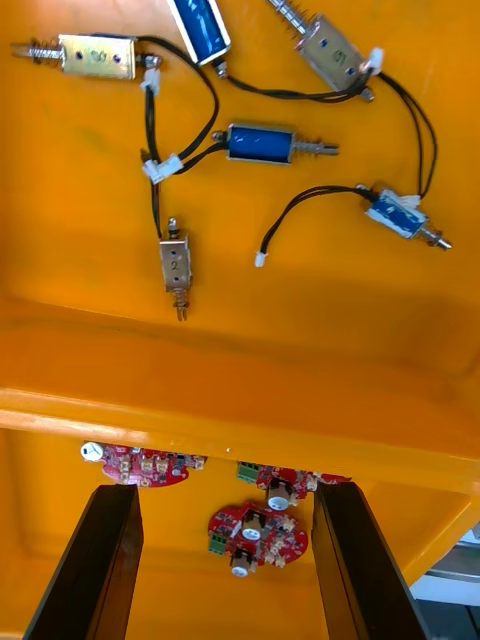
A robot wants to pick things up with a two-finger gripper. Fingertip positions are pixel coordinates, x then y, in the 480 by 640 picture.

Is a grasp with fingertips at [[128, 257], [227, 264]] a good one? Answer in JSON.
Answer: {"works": true}

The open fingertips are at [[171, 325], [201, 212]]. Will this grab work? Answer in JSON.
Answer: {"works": false, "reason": "blocked"}

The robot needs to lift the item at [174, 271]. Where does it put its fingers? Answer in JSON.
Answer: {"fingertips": [[146, 271], [212, 270]]}

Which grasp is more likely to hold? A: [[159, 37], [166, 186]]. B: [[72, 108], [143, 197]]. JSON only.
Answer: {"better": "A", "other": "slips"}

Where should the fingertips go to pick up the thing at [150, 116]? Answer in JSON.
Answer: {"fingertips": [[131, 115], [215, 122]]}

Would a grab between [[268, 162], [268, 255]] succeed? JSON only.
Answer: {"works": false, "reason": "slips"}

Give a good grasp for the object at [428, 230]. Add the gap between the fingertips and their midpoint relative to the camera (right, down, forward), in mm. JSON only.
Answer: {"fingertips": [[379, 242], [400, 171]], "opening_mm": 37, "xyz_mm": [80, -51, 197]}

